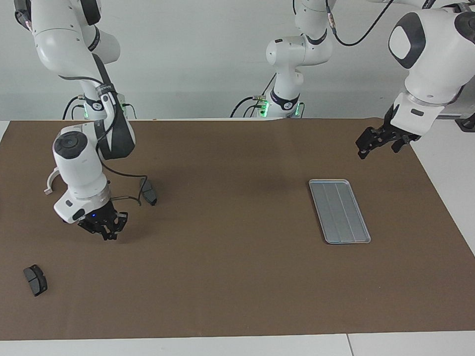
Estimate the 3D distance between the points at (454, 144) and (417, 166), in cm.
23.9
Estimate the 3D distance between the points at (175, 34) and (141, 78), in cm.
34.6
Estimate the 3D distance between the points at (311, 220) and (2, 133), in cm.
118.7
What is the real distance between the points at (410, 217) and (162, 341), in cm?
87.4
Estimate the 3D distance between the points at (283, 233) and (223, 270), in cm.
22.9
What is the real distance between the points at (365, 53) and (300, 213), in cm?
127.4
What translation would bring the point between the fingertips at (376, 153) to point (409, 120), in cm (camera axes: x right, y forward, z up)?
-5.5, -19.7, 4.7
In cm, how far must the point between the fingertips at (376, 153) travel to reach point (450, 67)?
29.2
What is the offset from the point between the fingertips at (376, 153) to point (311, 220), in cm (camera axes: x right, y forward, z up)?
-8.4, 21.1, -19.9
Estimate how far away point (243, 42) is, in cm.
165.6
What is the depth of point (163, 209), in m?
0.99
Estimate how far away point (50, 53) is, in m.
0.69
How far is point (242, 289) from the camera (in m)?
0.85
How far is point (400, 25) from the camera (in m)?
0.58
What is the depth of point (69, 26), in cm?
69.7
